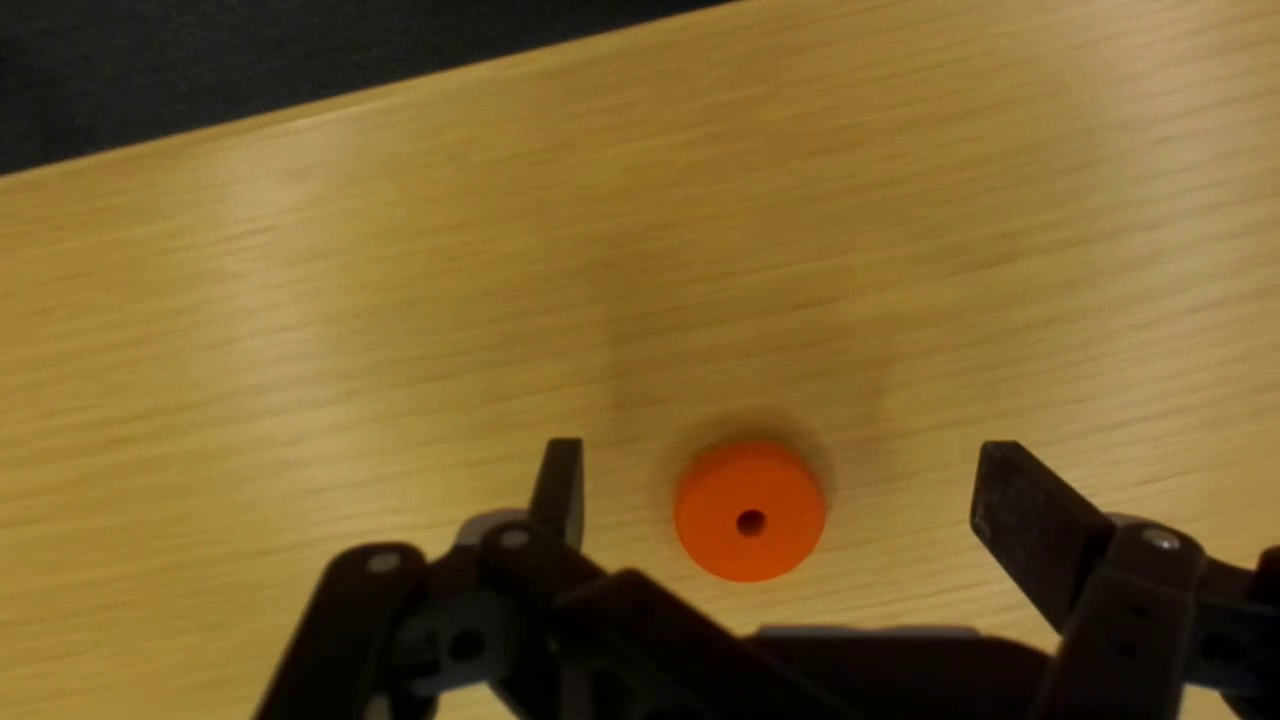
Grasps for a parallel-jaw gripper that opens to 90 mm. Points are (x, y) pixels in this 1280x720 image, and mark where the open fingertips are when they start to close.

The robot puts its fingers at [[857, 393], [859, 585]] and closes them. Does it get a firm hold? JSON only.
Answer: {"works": false, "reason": "misses"}

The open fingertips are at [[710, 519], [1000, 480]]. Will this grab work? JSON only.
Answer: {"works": false, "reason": "finger_hits_object"}

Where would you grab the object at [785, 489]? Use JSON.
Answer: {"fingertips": [[634, 532], [860, 474]]}

